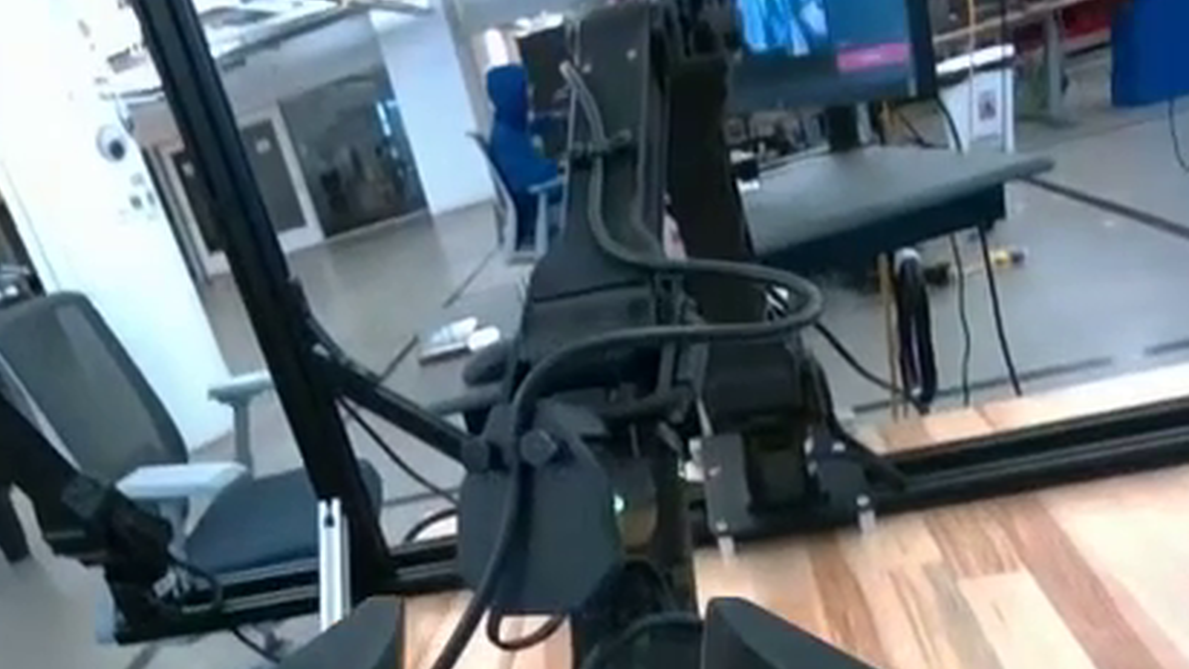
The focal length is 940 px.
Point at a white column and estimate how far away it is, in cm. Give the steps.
Position in the image: (56, 148)
Endpoints: (16, 224), (146, 168)
Apparent size = sqrt((146 - 16)^2 + (224 - 168)^2) = 142 px
Real size ≈ 59.3 cm
Distance from the camera = focal length * real size / apparent size = 940 * 59.3 / 142 = 392.5 cm
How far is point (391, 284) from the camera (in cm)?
509.1
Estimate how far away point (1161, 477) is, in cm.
66.7
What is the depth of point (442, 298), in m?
4.752
